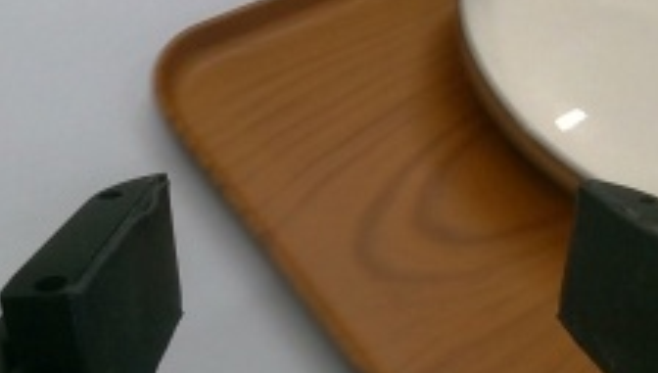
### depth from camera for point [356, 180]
The depth is 9 inches.

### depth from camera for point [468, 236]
The depth is 9 inches.

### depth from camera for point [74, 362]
The depth is 3 inches.

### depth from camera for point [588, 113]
The depth is 11 inches.

